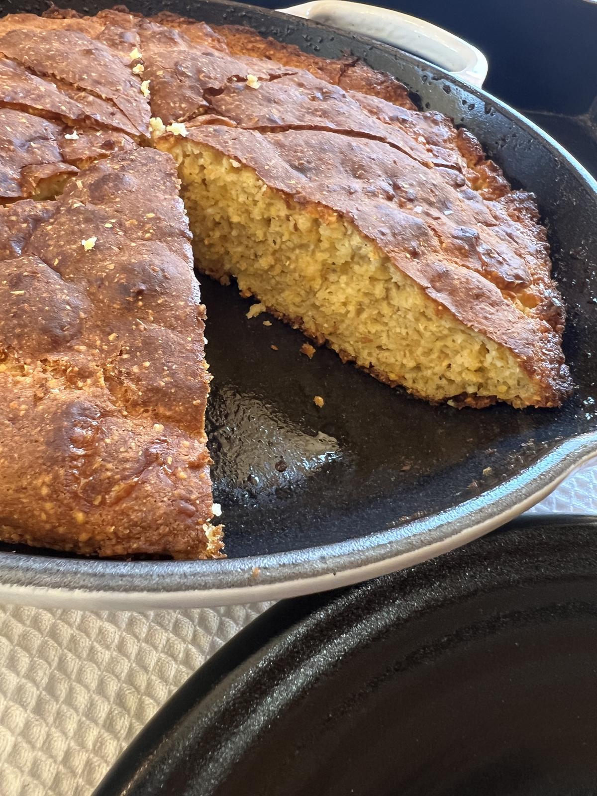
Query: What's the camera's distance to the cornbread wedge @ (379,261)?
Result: 8.0 inches.
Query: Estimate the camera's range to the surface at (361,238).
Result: 8.0 inches.
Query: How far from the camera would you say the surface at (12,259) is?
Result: 7.0 inches.
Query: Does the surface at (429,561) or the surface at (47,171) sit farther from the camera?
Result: The surface at (47,171).
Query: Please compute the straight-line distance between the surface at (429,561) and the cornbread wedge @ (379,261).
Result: 3.0 inches.
